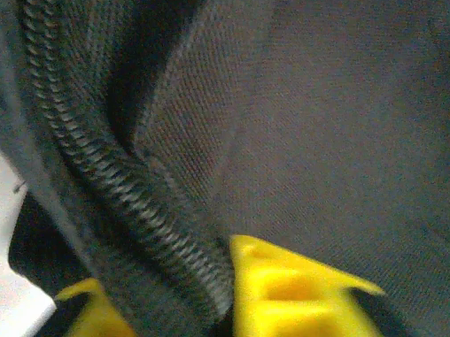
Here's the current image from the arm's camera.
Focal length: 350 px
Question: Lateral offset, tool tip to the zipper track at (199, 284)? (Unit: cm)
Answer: 0.4 cm left

